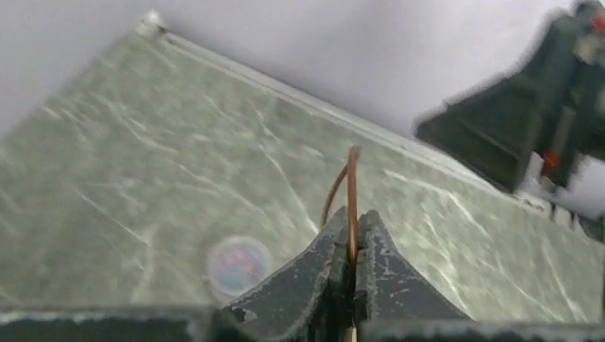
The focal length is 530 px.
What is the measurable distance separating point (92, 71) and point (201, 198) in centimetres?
23.1

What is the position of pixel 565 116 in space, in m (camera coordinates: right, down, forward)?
(0.131, -0.027, 0.246)

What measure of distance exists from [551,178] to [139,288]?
421 millimetres

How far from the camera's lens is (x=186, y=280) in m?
0.560

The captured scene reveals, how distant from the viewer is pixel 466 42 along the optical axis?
599 millimetres

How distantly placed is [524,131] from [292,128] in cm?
44.6

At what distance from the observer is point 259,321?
7.2cm

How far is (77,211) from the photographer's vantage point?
0.588 m

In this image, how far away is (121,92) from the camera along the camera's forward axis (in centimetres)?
68.5

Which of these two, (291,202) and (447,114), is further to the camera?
(291,202)

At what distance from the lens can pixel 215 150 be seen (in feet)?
2.150

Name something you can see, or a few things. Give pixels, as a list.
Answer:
- thin reddish-brown cable (352,177)

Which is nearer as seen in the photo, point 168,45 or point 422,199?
point 422,199

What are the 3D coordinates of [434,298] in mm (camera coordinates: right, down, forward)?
(21, 20, 82)

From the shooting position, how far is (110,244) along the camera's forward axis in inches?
22.49

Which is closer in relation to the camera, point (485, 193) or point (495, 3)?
point (495, 3)

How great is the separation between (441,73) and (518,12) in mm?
130

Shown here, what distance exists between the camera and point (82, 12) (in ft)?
2.130
